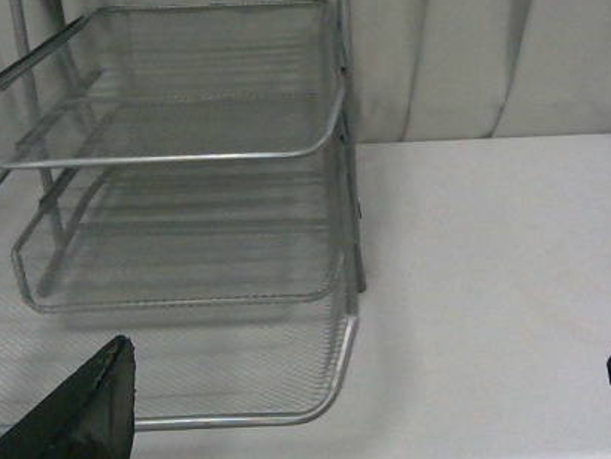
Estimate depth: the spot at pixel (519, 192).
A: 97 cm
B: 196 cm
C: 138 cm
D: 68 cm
D
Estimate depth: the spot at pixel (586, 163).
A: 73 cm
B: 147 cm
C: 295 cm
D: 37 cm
A
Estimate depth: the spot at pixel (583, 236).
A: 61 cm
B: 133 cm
A
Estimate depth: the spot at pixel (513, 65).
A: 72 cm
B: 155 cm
A
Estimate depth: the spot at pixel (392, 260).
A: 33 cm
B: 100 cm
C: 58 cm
C
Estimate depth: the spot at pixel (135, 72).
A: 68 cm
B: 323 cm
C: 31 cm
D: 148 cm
A
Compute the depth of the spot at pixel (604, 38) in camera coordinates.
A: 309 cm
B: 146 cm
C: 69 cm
C
